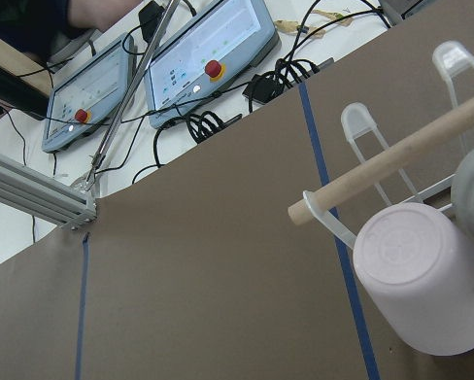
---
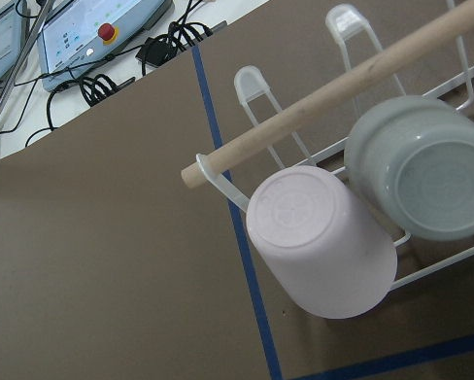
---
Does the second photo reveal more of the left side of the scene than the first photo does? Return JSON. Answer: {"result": "no"}
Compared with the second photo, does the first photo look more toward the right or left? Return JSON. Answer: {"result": "left"}
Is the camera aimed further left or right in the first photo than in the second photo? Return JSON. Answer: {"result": "left"}
